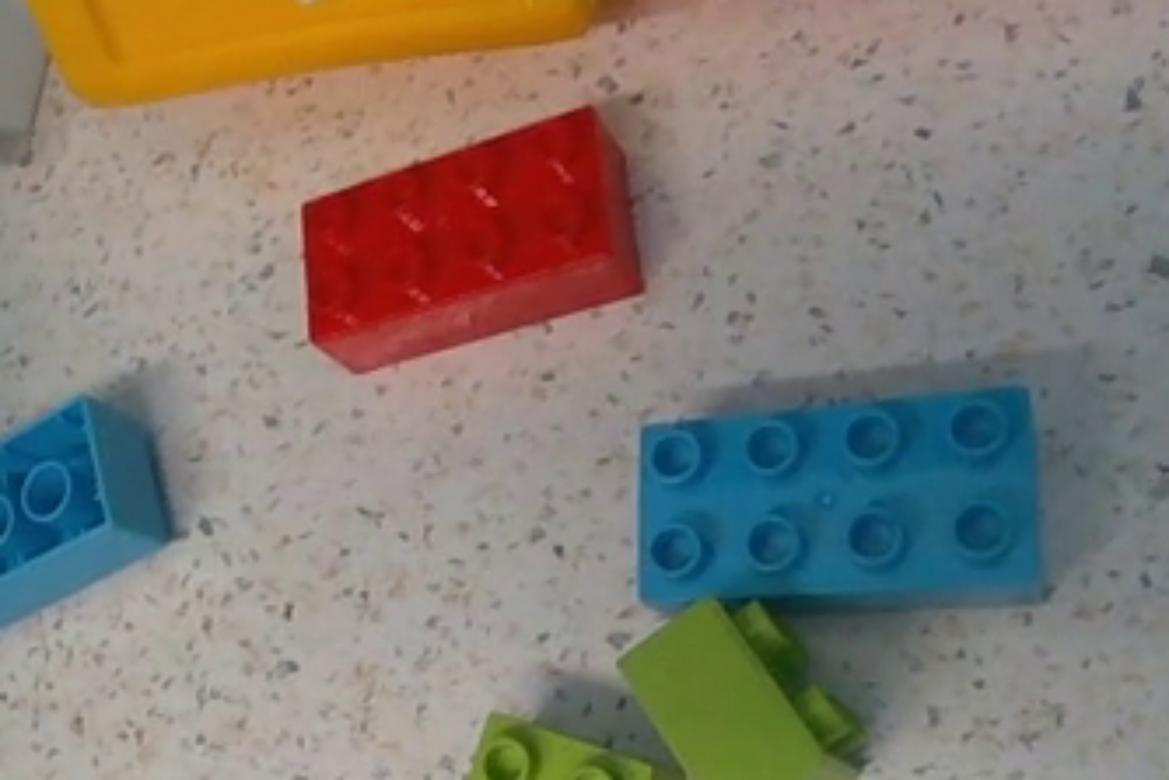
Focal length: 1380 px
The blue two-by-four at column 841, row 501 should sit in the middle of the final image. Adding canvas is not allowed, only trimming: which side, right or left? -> left
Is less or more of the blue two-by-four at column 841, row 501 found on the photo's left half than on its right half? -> less
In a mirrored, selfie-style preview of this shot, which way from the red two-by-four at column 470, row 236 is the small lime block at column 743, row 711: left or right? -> left
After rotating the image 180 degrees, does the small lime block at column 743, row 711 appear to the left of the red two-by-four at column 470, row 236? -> yes
